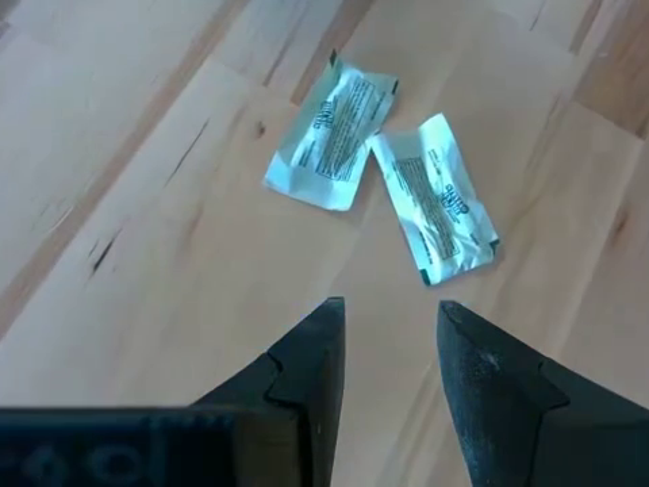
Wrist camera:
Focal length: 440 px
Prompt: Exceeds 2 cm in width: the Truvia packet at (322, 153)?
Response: Yep.

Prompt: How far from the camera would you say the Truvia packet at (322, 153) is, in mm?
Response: 173

